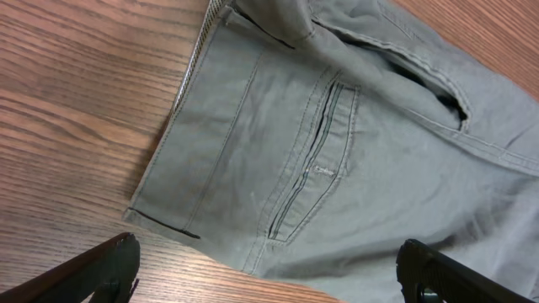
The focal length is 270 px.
Would the gripper still be short of the grey cloth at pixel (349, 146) after advancing 300 mm in the direction it points?
=> nope
How far should you strafe to line up with the grey cloth?
=> 70 mm right
